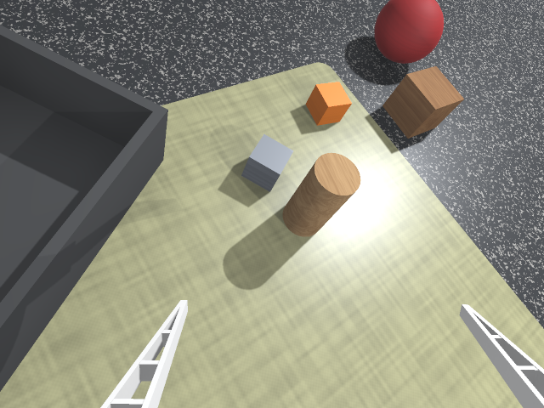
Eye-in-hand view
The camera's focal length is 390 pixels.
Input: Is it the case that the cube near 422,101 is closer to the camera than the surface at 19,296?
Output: No
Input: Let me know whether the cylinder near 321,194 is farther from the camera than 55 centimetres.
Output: No
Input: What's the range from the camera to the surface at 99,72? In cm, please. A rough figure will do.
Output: Maybe 30 centimetres.
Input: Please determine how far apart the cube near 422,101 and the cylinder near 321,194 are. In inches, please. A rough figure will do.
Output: About 7 inches, straight-line.
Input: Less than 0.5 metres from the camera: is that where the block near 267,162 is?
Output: Yes
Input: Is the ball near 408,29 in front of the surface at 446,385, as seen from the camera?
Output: No
